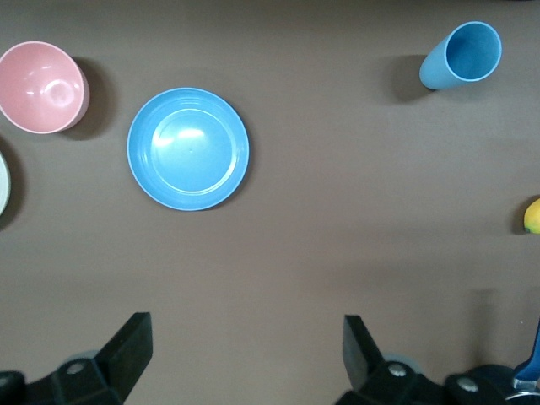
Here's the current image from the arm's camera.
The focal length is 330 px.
Q: distance between the point at (148, 159) and the point at (198, 110), in m?
0.116 m.
Give me the depth of the point at (321, 353). I need it in m.
0.596 m.
How far does the point at (198, 62) lie from the point of view of this shot, in m?
0.538 m.
Compute the depth of the point at (148, 159) in camera coordinates. I need it in m.
0.543 m.
Find the depth of the point at (198, 110). I need it in m.
0.537 m.
How far is the point at (58, 77) from where the picture was taken, in m?
0.523 m.
